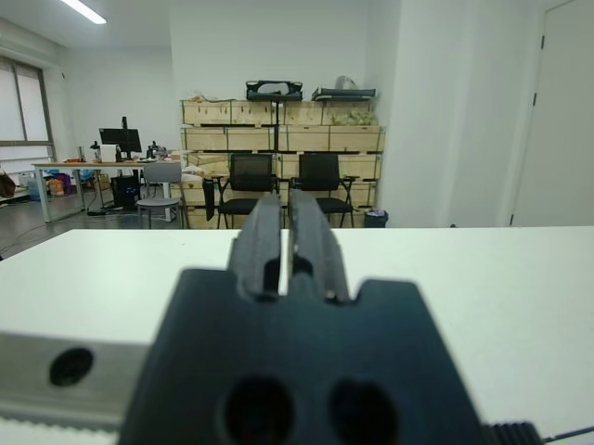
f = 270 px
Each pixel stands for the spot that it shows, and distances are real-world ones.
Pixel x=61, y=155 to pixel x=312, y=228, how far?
631.0 cm
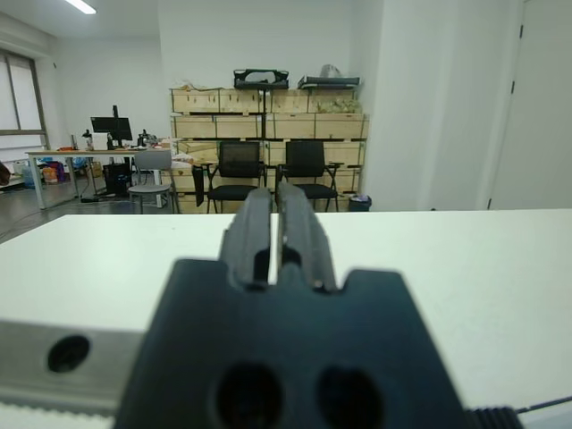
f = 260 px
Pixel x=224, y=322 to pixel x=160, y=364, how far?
1.3 cm
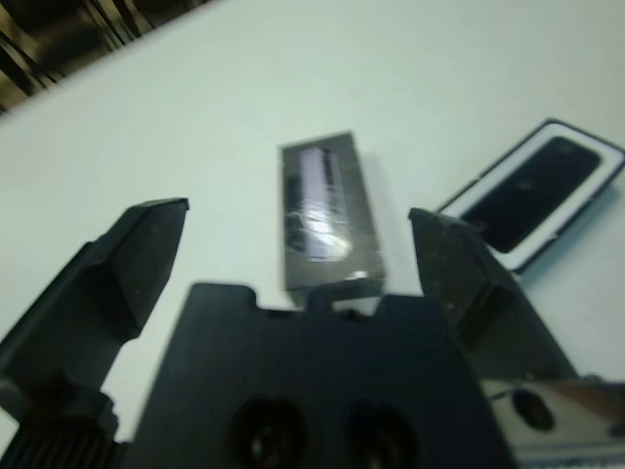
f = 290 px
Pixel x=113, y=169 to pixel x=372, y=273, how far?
27.9 cm
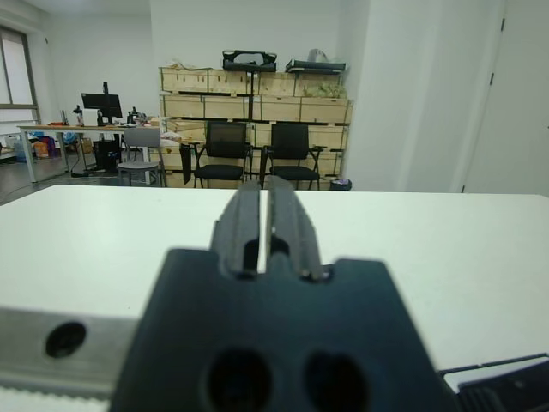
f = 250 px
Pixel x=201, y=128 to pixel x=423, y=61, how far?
228.5 cm
